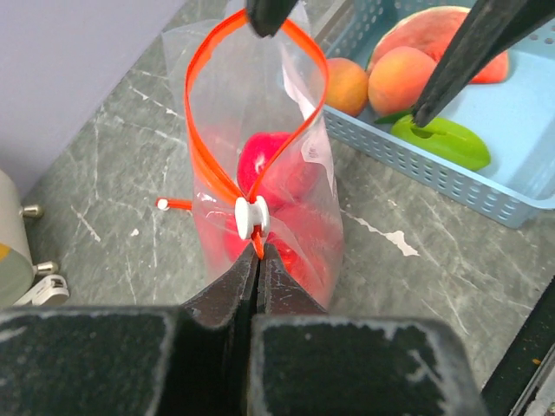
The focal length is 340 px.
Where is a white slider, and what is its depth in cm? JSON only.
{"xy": [249, 216], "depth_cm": 12.5}
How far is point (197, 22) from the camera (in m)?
0.609
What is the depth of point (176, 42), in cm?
60.2
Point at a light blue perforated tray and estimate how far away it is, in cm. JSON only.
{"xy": [512, 113], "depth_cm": 35.6}
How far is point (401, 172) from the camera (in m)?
0.376
